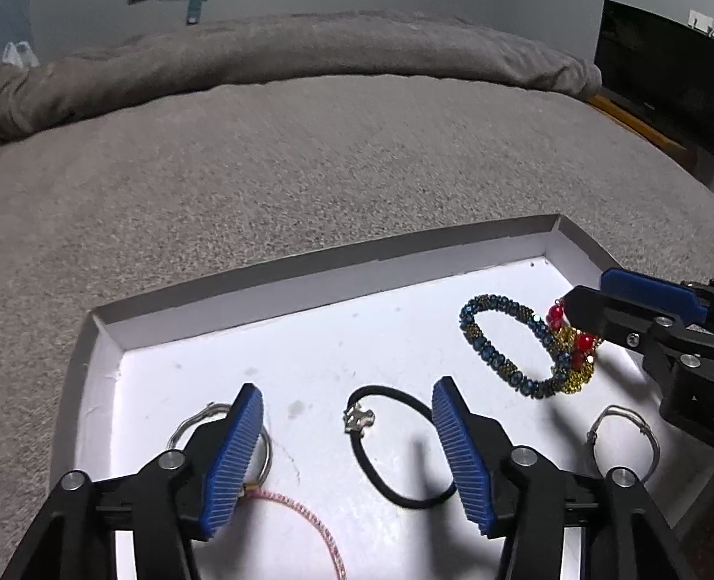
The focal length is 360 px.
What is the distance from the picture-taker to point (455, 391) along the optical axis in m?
0.108

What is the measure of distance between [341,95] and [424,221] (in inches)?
13.69

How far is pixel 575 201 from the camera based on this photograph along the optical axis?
1.010 feet

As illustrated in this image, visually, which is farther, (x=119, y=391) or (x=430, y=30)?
(x=430, y=30)

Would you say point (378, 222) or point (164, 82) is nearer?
point (378, 222)

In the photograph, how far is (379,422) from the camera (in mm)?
149

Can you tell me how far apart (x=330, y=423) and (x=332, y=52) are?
66.4 centimetres

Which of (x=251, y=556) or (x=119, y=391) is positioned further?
(x=119, y=391)

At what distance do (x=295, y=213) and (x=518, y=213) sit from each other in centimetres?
18.6

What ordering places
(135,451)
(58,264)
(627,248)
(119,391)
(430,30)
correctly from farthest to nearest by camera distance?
(430,30), (627,248), (58,264), (119,391), (135,451)

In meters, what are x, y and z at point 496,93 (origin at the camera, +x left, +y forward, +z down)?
(-0.275, 0.595, -0.387)

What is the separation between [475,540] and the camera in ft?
0.357

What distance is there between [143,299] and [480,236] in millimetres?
189

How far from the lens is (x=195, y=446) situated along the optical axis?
0.081m

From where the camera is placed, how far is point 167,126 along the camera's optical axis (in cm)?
41.9

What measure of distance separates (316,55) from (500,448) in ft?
2.282

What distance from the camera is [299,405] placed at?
15.4 centimetres

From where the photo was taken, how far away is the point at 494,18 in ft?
6.000

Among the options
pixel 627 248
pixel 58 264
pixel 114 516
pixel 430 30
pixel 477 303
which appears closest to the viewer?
pixel 114 516

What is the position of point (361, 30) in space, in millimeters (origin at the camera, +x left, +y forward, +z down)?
(-12, 591, -525)

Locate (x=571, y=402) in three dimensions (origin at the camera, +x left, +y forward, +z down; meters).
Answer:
(-0.109, 0.152, 0.056)

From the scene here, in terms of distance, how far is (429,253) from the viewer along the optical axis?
199mm

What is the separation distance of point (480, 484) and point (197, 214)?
0.881 ft
